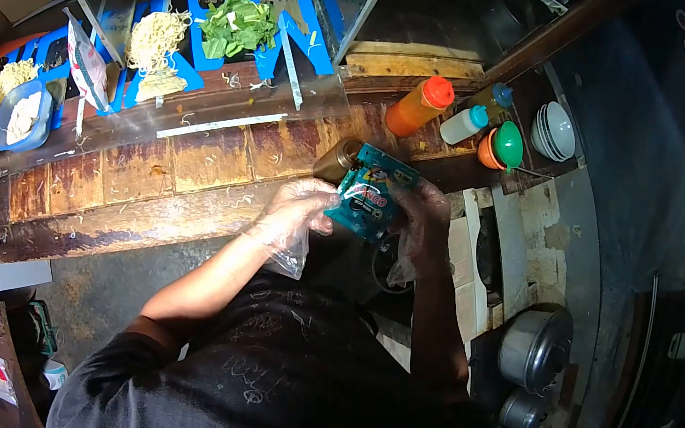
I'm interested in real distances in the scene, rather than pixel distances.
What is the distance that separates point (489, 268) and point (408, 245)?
1254 mm

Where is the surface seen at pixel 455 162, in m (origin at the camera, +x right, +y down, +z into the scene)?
(0.291, -0.123, 0.689)

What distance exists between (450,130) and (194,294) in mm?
626

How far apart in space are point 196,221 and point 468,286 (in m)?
0.96

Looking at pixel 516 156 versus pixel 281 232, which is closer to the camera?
pixel 281 232

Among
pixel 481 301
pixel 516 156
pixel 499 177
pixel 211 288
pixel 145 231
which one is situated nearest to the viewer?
pixel 211 288

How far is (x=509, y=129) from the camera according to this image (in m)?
0.63

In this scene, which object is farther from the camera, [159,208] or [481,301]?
[481,301]

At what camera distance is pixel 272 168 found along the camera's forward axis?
0.54 meters

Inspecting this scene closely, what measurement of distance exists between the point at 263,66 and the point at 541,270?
1.34 metres

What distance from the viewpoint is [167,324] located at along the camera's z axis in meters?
0.30

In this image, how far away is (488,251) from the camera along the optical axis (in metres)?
1.35

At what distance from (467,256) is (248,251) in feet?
3.00

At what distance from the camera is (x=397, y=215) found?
15.86 inches

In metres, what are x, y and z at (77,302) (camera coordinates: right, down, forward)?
(-1.344, 0.516, 0.990)

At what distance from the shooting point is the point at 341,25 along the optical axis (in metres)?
0.46

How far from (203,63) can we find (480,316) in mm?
1215

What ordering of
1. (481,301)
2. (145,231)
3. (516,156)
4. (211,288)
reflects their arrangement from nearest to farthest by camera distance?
(211,288) < (145,231) < (516,156) < (481,301)

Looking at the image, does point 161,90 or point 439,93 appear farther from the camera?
point 439,93

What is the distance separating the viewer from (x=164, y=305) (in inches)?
12.30

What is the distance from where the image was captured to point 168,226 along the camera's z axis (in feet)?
1.53

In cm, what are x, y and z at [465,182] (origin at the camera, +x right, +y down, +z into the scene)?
(32.8, -7.6, 71.7)

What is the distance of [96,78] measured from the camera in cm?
26.0
